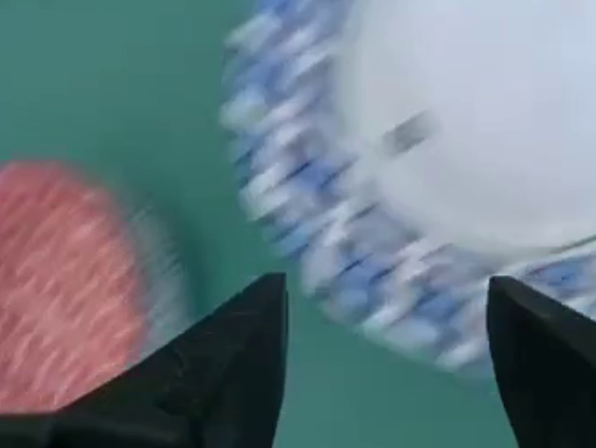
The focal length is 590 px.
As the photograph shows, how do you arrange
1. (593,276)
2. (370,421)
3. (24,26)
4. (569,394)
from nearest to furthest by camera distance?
(569,394)
(593,276)
(370,421)
(24,26)

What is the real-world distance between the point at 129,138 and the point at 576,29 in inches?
8.44

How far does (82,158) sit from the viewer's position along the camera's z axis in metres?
0.320

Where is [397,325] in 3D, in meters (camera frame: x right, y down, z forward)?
(0.035, 0.035, 0.201)

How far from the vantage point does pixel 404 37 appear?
229 millimetres

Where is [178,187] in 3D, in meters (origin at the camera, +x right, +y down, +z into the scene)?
(-0.058, -0.018, 0.290)

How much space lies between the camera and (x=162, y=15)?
0.963 ft

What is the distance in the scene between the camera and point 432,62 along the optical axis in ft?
0.745

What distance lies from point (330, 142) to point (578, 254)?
0.101 metres

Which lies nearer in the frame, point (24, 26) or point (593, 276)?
point (593, 276)

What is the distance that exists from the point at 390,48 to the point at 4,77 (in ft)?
0.787

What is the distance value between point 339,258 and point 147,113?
0.460 feet

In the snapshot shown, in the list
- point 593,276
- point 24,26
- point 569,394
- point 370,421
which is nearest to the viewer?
point 569,394

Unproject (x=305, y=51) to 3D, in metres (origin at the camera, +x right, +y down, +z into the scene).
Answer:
(0.003, -0.069, 0.232)

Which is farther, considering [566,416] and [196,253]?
[196,253]

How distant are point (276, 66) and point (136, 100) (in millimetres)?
96

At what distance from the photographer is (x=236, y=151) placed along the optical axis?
0.898 feet

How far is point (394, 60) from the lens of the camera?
233 millimetres

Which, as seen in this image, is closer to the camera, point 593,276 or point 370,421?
point 593,276

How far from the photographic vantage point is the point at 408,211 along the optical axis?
23.3cm

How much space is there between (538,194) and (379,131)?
0.220 ft

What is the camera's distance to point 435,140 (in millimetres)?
230

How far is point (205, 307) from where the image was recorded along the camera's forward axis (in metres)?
0.283
